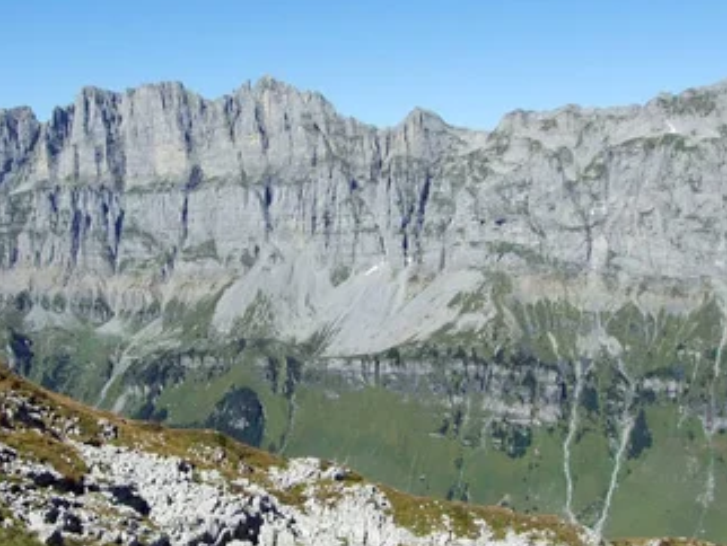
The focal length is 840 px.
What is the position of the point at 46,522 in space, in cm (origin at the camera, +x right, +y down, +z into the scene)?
(-1810, 1427, 4525)

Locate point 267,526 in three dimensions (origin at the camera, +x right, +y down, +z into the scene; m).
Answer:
(-7.69, 20.40, 65.09)

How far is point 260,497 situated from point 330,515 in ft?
25.5

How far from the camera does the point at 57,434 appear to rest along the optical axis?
73987mm

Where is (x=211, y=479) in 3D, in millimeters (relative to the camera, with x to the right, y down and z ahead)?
(-13576, 18469, 72268)

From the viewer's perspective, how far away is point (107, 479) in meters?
63.0

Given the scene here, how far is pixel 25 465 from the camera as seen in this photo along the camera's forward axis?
2233 inches

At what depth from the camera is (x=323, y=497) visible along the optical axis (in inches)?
3067

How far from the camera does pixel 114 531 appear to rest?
49776 millimetres

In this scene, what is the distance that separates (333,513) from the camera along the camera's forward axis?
74616mm

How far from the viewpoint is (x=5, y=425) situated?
6846cm

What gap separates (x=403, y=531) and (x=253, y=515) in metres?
15.6

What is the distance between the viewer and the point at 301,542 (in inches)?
2582

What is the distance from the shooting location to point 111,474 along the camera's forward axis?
65.6 m
